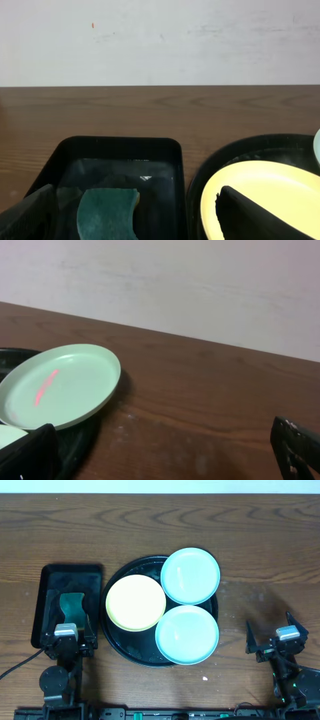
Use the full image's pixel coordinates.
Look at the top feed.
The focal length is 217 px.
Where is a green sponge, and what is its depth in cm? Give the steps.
Pixel: (107, 213)
Edges: (77, 214), (133, 214)
Apparent size = 133 − 77 = 56 px
Real size ≈ 6.3 cm
Depth = focal length × real size / apparent size = 217 × 6.3 / 56 = 24.4 cm
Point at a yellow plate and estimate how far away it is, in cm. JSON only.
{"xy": [269, 193], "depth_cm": 28.1}
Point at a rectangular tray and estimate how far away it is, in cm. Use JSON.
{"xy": [116, 148], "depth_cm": 35.0}
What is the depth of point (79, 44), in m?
0.578
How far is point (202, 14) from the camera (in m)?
0.511
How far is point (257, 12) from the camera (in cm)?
49.7
